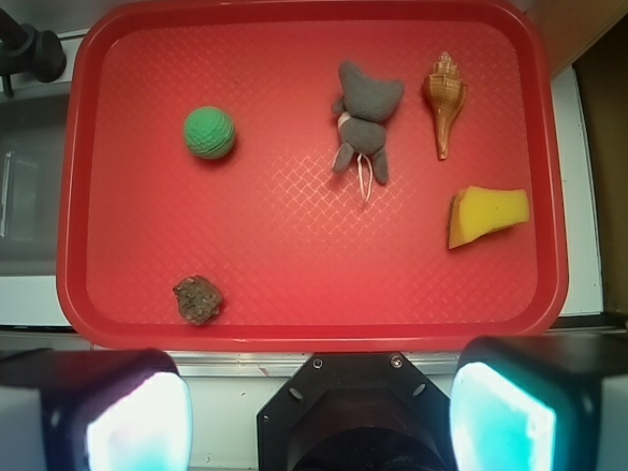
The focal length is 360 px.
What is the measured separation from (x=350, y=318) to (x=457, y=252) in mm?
107

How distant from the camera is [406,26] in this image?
324mm

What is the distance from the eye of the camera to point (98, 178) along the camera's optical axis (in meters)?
0.31

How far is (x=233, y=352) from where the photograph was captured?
27.7 cm

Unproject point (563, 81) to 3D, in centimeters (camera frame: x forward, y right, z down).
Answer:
(32.7, 24.0, -14.9)

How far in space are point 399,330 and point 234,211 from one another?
170 mm

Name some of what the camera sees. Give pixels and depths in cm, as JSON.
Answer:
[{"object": "grey toy mouse", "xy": [363, 121], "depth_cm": 28.7}, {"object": "grey-brown rock", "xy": [200, 300], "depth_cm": 27.6}, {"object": "yellow sponge wedge", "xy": [485, 215], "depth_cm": 28.5}, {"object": "red tray", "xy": [304, 335], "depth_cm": 28.0}, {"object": "seashell", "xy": [444, 99], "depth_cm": 29.7}, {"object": "green ball", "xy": [209, 133], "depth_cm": 28.5}]

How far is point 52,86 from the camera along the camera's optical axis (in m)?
0.33

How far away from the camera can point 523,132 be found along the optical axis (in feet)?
1.03

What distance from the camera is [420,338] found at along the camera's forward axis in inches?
10.85

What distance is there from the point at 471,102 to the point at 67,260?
38.0 cm

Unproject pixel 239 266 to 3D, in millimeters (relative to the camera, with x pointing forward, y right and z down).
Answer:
(298, -63, 26)

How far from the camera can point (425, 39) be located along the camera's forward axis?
0.32 metres

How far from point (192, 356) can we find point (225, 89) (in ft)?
0.78

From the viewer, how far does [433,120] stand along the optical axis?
31.2 centimetres
